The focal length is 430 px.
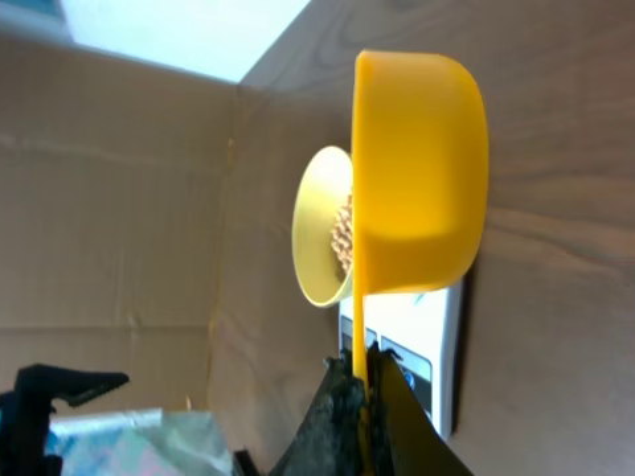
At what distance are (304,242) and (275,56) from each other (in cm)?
52.4

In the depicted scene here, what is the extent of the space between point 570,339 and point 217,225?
0.936 m

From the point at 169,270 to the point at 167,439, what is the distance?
418 mm

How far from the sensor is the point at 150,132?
100.1 centimetres

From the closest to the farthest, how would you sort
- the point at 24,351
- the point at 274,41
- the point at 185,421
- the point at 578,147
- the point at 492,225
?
the point at 578,147 < the point at 492,225 < the point at 274,41 < the point at 24,351 < the point at 185,421

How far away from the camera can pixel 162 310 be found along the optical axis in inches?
41.09

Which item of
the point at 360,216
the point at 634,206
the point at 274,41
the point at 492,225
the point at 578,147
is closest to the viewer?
the point at 360,216

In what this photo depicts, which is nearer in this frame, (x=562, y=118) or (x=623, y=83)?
(x=623, y=83)

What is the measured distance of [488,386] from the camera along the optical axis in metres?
0.269

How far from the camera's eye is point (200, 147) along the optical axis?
104.5 centimetres

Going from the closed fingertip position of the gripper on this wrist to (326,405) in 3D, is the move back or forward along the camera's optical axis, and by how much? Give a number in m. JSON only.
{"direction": "back", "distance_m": 0.025}

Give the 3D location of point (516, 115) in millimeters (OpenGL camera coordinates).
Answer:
(128, 78, -265)

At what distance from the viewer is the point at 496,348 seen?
0.266 meters

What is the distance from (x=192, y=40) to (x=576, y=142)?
0.793 meters

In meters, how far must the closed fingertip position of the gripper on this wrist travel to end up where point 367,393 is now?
0.018

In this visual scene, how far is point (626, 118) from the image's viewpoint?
200mm

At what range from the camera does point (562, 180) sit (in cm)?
23.1

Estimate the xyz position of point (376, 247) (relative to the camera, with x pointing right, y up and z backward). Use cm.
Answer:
(1.3, -0.2, -9.2)

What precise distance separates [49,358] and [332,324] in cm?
78.0

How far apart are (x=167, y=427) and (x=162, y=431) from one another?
0.047 feet

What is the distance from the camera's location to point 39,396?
0.406 m

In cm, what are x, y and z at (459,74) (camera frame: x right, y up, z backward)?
(3.4, 3.9, -10.0)

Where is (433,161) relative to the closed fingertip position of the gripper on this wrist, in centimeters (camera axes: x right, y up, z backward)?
(1.8, 5.1, 0.2)

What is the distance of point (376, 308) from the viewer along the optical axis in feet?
1.174

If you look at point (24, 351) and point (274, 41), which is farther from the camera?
point (24, 351)

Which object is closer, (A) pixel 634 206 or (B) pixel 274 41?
(A) pixel 634 206

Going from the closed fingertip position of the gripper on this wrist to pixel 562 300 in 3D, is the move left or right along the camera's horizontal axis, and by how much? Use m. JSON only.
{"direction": "right", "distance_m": 0.128}
